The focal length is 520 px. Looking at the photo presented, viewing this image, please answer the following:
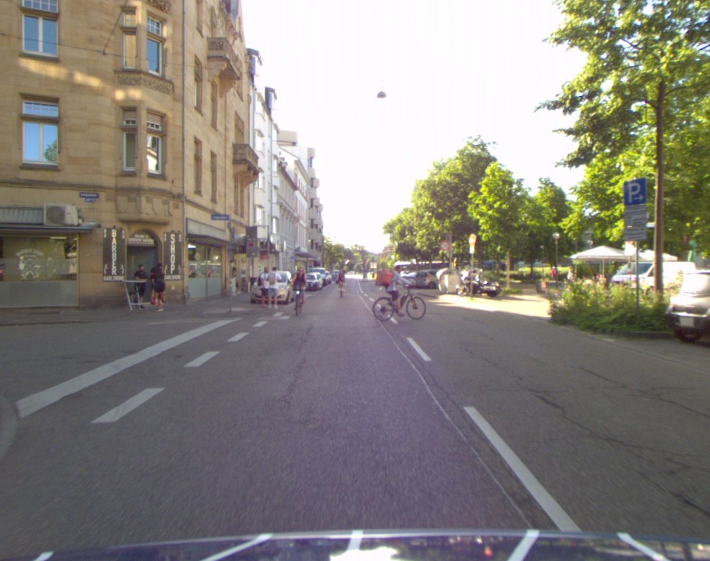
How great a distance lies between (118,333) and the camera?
14188 millimetres

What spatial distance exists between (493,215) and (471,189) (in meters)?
5.04

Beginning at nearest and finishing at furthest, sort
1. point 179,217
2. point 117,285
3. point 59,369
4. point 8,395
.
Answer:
1. point 8,395
2. point 59,369
3. point 117,285
4. point 179,217

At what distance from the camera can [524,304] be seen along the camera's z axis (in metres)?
26.0

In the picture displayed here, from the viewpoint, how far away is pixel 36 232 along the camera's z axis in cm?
1761

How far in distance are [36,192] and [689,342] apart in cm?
2002

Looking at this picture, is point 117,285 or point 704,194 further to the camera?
point 704,194

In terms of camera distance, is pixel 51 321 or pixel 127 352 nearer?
pixel 127 352

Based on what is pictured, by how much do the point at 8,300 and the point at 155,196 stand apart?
243 inches

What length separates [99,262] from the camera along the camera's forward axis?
19119mm

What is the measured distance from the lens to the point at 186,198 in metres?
22.1

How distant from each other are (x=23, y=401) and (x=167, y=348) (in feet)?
14.2

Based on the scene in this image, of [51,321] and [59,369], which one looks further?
[51,321]

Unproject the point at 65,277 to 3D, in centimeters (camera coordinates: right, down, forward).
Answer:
(-1252, -14, 2249)

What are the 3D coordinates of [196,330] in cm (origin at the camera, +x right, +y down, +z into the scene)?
(-439, 139, 1443)

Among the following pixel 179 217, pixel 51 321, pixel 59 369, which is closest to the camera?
pixel 59 369

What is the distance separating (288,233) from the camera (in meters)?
57.7

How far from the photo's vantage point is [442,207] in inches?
1478

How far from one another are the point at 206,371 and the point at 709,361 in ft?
29.7

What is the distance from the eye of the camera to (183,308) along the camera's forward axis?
2108cm

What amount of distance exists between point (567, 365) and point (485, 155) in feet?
93.5

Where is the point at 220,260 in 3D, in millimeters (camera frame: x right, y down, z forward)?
(-7546, -1149, 29033)

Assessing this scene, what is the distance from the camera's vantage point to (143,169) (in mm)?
19602
